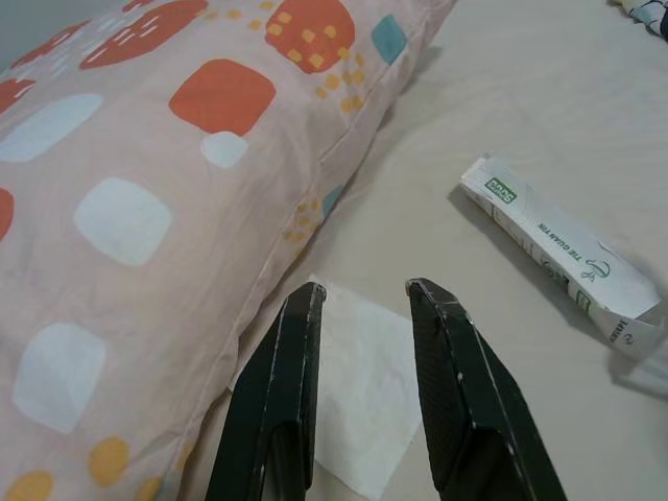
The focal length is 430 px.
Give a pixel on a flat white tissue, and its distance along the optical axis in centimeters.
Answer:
(365, 402), 24.5 centimeters

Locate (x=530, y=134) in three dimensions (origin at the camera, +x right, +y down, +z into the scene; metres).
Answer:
(0.174, -0.106, 0.391)

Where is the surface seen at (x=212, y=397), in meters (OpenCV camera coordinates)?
(-0.062, 0.072, 0.213)

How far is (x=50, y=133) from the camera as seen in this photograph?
22.5 cm

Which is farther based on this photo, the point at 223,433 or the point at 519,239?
the point at 519,239

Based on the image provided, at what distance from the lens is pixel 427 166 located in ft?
1.202

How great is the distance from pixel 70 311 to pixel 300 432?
151 mm

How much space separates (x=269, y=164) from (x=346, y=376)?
0.428 ft

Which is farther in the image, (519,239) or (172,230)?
(519,239)

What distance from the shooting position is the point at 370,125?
1.057 feet

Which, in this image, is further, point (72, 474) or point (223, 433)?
point (72, 474)

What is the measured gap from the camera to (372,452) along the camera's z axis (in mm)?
229

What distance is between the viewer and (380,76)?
32.0cm

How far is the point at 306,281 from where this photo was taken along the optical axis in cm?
30.0

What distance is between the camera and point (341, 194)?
350 mm

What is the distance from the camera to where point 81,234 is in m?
0.192

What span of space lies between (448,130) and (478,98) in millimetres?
70

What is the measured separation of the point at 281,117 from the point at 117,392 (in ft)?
0.550
